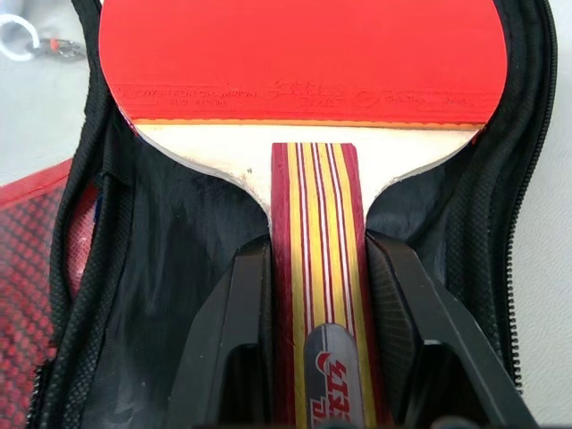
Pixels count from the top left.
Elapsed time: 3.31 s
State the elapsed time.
The elapsed time is 3.31 s.
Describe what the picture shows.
A red table tennis paddle with a striped handle lies over an open black zippered case, with dark gripper jaws on either side of the handle.
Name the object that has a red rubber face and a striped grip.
A table tennis paddle
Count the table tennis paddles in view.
One
Distance from camera: which is greater, point <507, 115> or point <318, 323>?
Point <507, 115> is further.
More than 0.04 metres between the camera and the striped wooden handle at <316, 241>?
Yes
